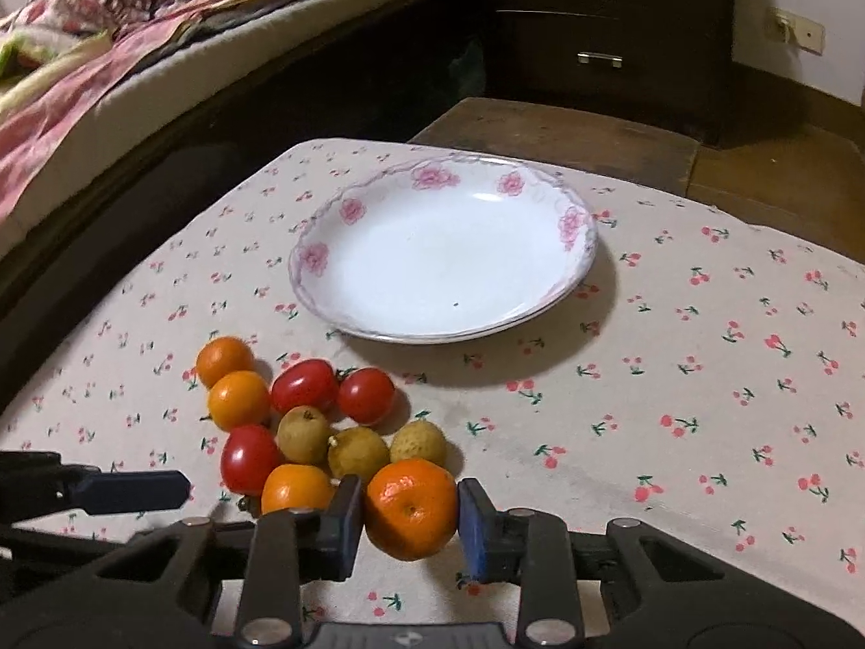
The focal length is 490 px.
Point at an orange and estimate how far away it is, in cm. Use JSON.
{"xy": [412, 497], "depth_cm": 13.7}
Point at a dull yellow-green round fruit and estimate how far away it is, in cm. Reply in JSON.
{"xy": [419, 439], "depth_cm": 21.2}
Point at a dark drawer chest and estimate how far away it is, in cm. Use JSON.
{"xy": [614, 19], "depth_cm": 70.7}
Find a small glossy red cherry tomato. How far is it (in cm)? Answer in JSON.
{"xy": [249, 457], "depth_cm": 21.8}
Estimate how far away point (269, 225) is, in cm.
38.3
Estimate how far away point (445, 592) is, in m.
0.189
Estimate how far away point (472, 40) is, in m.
0.869
